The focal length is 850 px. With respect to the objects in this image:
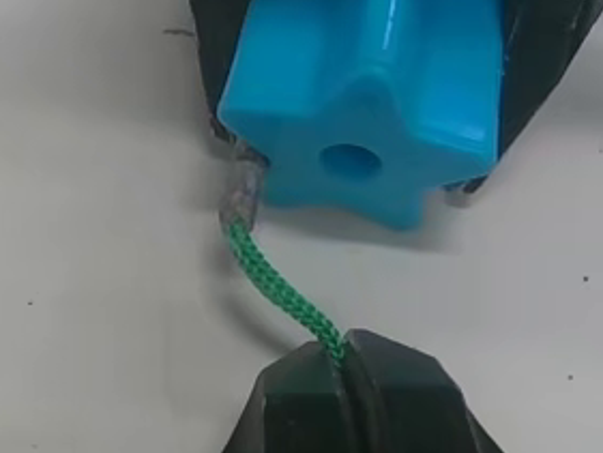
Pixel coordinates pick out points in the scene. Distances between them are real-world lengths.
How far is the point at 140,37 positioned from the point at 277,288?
0.055m

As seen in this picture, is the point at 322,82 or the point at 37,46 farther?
the point at 37,46

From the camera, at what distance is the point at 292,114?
0.328ft

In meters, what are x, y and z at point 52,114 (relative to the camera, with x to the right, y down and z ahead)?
(-0.038, -0.017, 0.126)

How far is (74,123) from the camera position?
126 millimetres

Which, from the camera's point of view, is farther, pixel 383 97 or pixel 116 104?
pixel 116 104

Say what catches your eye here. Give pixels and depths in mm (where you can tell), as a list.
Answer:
- green lace (277, 280)
- blue block (372, 95): 96 mm

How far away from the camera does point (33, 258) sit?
11.2cm

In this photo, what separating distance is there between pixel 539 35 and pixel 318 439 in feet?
0.198

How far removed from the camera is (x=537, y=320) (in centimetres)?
11.5

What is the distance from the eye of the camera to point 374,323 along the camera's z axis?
112mm

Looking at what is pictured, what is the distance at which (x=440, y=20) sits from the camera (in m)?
0.108

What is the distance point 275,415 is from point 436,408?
1.5cm

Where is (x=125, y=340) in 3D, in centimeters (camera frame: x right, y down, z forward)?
(-2.3, 1.5, 10.7)

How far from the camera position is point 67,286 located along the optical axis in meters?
0.111

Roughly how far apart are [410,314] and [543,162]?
36mm

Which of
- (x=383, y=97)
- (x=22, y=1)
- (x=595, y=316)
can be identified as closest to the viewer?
(x=383, y=97)

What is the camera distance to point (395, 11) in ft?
0.332
